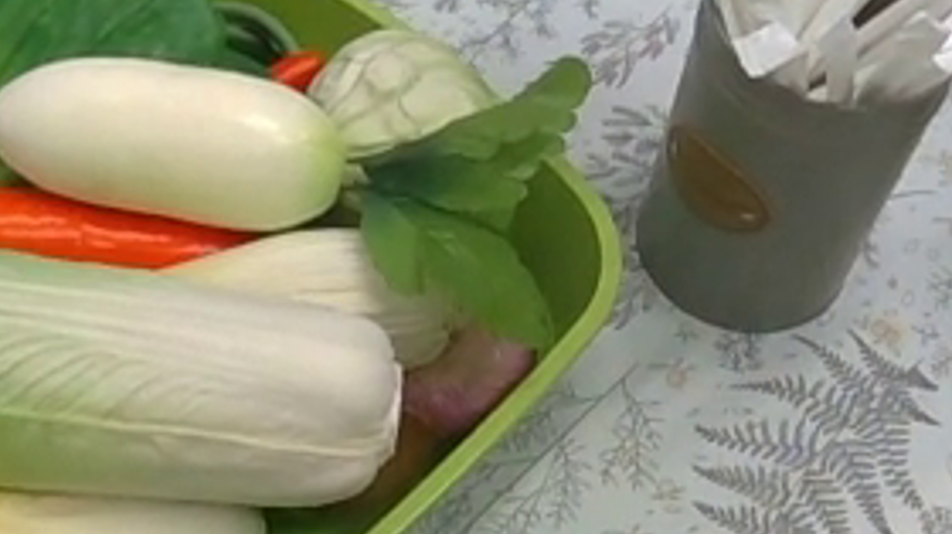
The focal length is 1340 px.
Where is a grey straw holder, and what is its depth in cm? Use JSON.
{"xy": [770, 192], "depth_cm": 54.1}
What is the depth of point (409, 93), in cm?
51.8
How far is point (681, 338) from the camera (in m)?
0.62
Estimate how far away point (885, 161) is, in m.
0.53
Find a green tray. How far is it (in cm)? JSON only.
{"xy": [586, 284], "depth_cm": 54.7}
